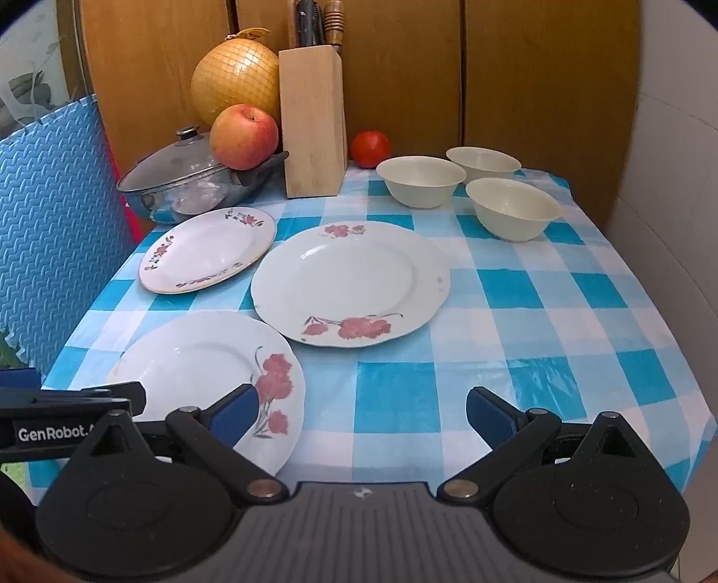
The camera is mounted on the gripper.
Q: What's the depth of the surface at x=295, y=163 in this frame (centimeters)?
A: 41.6 cm
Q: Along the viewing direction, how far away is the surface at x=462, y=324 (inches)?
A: 10.3 in
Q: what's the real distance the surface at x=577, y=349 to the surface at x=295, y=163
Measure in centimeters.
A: 39.9 cm
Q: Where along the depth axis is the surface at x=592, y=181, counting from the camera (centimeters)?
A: 52.2 cm
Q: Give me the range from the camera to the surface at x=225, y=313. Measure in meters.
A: 0.259 m
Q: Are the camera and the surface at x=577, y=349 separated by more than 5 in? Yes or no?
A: yes
